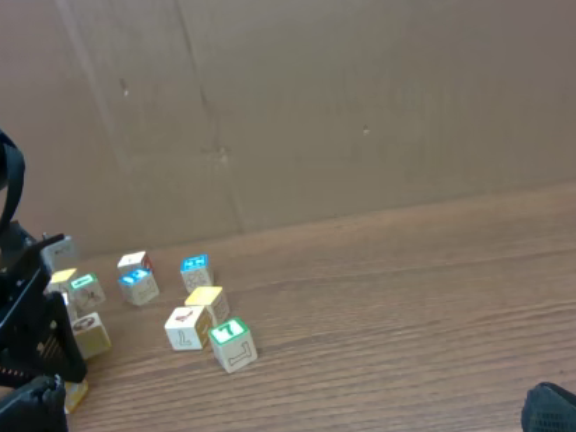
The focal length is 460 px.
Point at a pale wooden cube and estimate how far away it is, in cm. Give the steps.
Location: (189, 323)
Edge pixels: (188, 306), (188, 350)
Apparent size = 350 - 306 = 44 px
Real size ≈ 4.0 cm
Distance from the camera = focal length · real size / apparent size = 460 · 4.0 / 44 = 41.8 cm
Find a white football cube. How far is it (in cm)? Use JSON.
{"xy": [136, 260], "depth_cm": 56.4}
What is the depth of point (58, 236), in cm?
40.3
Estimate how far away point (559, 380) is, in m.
0.312
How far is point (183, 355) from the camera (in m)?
0.423
